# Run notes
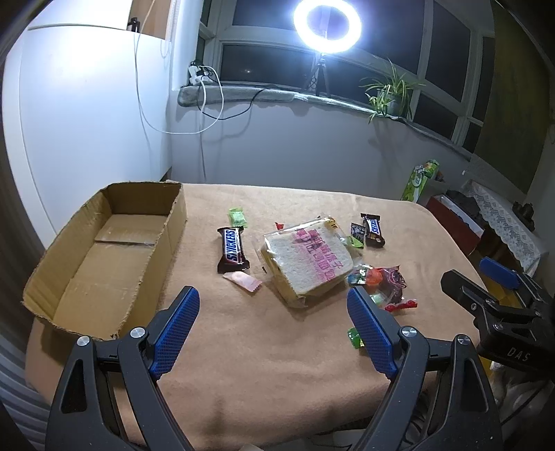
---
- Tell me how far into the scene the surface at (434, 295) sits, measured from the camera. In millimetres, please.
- 263 millimeters.
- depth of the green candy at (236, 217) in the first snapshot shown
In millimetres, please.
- 353 millimeters.
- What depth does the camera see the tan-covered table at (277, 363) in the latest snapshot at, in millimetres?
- 183 millimeters.
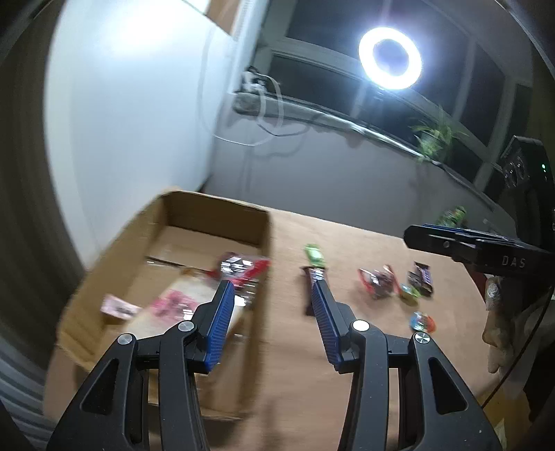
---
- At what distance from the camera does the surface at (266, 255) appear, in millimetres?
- 244 millimeters.
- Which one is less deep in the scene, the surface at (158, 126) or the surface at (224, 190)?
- The surface at (158, 126).
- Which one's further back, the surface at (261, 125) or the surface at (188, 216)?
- The surface at (261, 125).
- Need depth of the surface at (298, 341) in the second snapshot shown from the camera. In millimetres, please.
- 214 millimeters.
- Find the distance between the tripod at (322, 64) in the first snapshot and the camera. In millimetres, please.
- 639 millimeters.
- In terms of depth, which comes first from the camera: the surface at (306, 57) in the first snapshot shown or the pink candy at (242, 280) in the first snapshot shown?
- The pink candy at (242, 280) in the first snapshot shown.
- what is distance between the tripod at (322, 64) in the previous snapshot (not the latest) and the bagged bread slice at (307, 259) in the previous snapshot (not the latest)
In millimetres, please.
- 802 millimeters.
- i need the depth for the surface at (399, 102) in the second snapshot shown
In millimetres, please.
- 664 millimeters.
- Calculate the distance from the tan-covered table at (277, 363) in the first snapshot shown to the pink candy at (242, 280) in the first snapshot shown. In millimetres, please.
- 111 millimeters.
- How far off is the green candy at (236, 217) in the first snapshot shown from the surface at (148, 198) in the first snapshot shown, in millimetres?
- 157 millimeters.
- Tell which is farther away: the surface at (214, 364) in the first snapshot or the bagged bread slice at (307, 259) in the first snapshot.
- The bagged bread slice at (307, 259) in the first snapshot.
